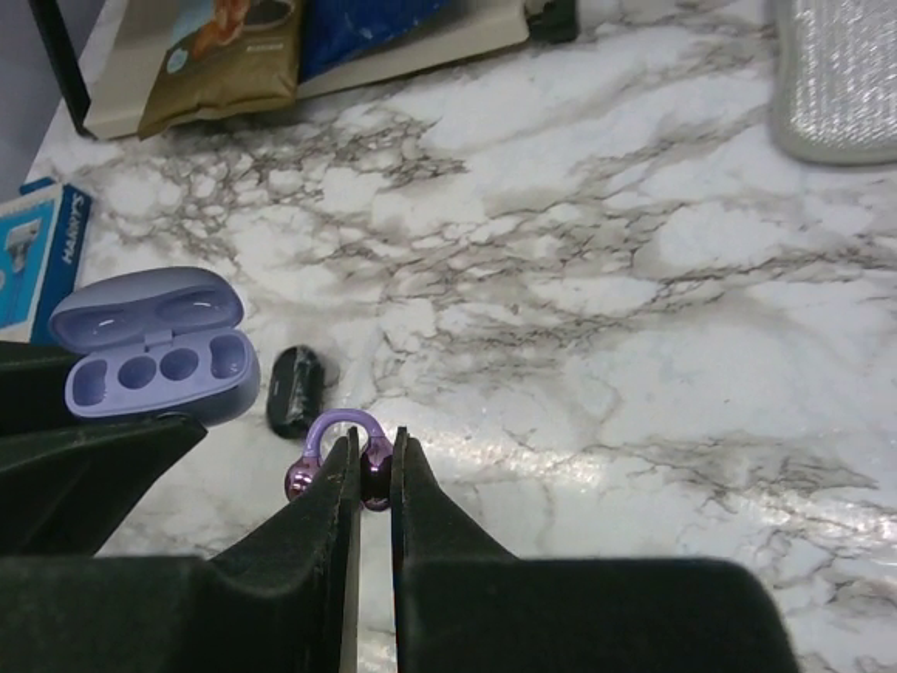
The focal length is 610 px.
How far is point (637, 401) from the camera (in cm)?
34.2
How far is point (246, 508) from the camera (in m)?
0.429
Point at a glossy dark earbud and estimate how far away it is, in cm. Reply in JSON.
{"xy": [376, 455], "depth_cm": 13.2}
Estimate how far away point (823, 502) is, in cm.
29.1
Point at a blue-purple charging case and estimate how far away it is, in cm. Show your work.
Position in the image: (160, 341)
Edge pixels: (71, 370), (242, 333)
Size in the image = sqrt((242 - 71)**2 + (370 - 333)**2) = 175 px
Actual size ~ 5.9 cm
Distance from the camera = focal length * actual size / size in the image = 610 * 5.9 / 175 = 20.6 cm
